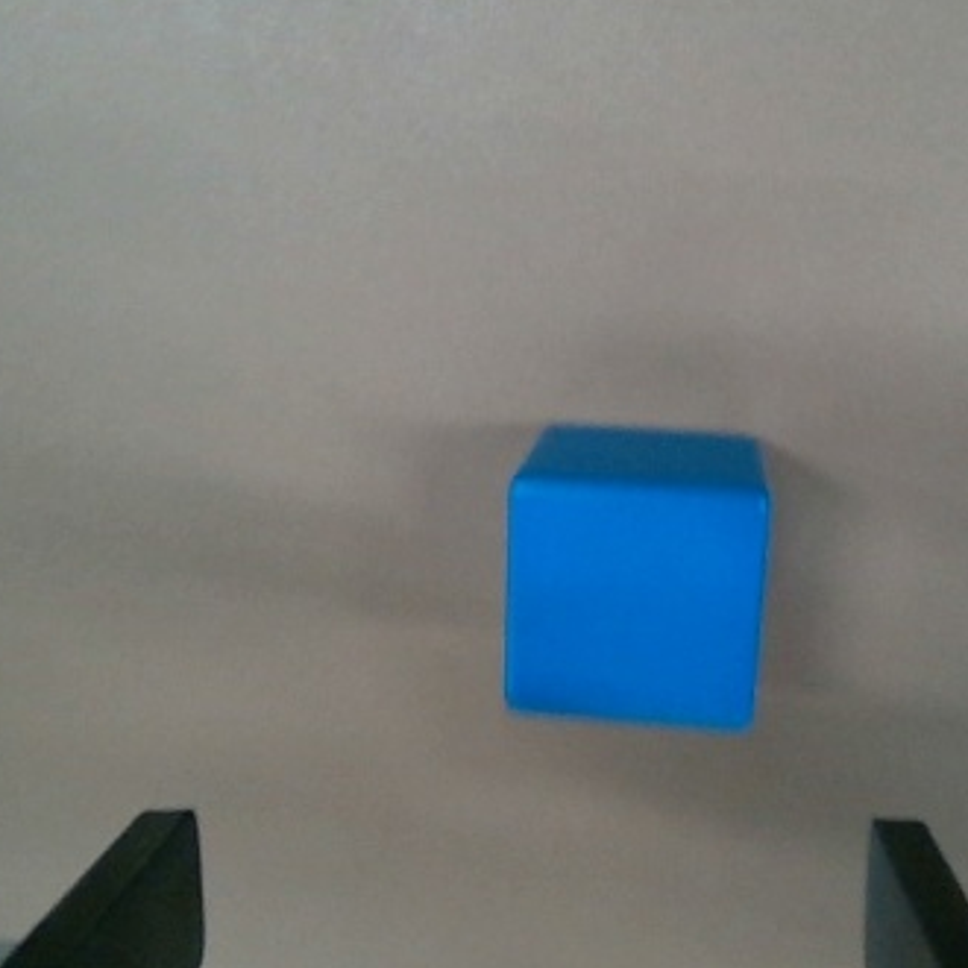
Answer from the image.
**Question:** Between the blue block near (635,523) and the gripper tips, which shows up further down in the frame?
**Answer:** the gripper tips

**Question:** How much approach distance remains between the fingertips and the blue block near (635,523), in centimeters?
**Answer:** approximately 5.8 cm

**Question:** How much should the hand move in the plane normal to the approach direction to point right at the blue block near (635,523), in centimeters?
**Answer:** right 1.4 cm, up 3.6 cm

